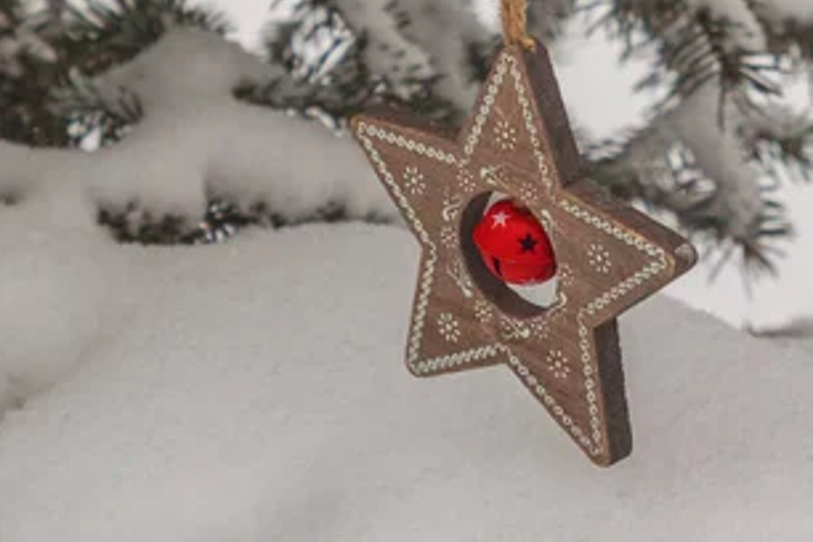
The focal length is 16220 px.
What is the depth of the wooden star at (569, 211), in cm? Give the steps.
Opposite edges: (361, 115), (622, 461)
Real size: about 9.1 cm
Apparent size = sqrt((622 - 361)^2 + (461 - 115)^2) = 433 px
Distance from the camera = focal length * real size / apparent size = 16220 * 9.1 / 433 = 340.9 cm
